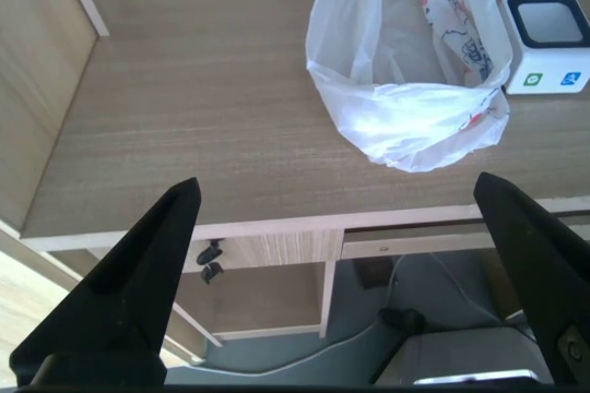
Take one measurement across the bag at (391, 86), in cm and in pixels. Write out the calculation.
Actual span: about 17.8 cm
Endpoints: (316, 86), (500, 86)
Span in pixels = 500 - 316 = 184 px
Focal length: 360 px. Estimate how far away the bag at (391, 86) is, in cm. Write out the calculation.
Depth = focal length * actual span / span in pixels = 360 * 17.8 / 184 = 34.8 cm
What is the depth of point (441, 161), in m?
0.353
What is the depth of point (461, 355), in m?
0.937
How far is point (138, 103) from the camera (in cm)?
44.1
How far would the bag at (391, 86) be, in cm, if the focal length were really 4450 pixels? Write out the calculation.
Depth = focal length * actual span / span in pixels = 4450 * 17.8 / 184 = 430.5 cm
